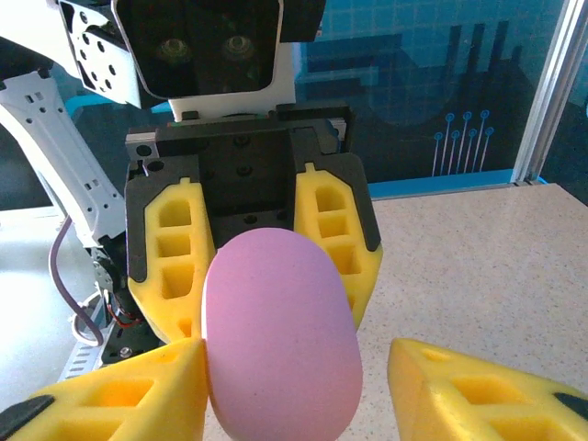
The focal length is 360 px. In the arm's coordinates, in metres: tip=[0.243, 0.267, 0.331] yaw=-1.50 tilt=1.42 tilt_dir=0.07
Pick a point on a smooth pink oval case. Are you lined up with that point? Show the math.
Smooth pink oval case: pixel (278, 330)
Going straight down, the gripper lands at: (300, 357)
Offset right in the image ~ -0.005 m
Offset up in the image ~ 0.000 m
Image right, in the arm's axes = (cos(yaw), sin(yaw)) = (cos(-1.50), sin(-1.50)) = (0.071, -0.997)
Image up, in the arm's axes = (-sin(yaw), cos(yaw)) = (0.997, 0.071)
Move = offset right * image right + offset up * image up = -0.005 * (0.071, -0.997) + 0.000 * (0.997, 0.071) = (0.000, 0.005) m
Goal = tip + move = (0.243, 0.267) + (0.000, 0.005) = (0.243, 0.272) m
Distance to move = sqrt(0.000**2 + 0.005**2) = 0.005 m
Lined up (within 0.02 m)? 0.005 < 0.02, so yes
